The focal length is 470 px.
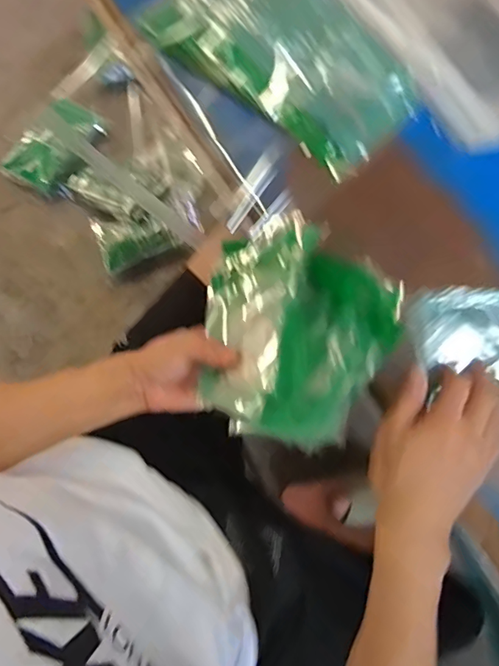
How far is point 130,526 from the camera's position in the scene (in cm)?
43.4

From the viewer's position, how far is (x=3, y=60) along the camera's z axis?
140.1 centimetres

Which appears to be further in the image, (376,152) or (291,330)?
(376,152)

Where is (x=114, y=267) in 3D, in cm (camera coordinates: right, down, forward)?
(-34.9, -17.0, 120.0)

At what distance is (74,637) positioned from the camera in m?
0.282

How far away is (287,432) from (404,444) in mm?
99

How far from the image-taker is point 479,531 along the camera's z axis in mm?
425

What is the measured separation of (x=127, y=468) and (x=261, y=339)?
0.771ft

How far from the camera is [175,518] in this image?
0.489 meters

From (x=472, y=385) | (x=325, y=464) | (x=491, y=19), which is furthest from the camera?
(x=325, y=464)

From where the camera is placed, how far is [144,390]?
450mm

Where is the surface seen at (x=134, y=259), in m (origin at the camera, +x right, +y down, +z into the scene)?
(-0.292, -0.186, 1.187)

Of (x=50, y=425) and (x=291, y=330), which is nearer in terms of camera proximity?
(x=291, y=330)

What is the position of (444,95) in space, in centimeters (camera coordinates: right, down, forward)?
(20.9, -25.5, 51.1)

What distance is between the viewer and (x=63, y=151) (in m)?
1.245

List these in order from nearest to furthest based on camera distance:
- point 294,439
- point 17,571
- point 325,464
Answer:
point 17,571 → point 294,439 → point 325,464

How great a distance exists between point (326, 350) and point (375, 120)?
28.0 centimetres

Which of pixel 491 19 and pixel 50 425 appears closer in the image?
pixel 50 425

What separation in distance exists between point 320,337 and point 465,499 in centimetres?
17.5

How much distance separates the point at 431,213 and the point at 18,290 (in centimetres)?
107.6

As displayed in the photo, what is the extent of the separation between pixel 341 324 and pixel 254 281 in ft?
0.290

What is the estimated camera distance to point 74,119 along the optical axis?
117.0 centimetres

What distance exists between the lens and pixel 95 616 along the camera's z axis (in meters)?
0.316
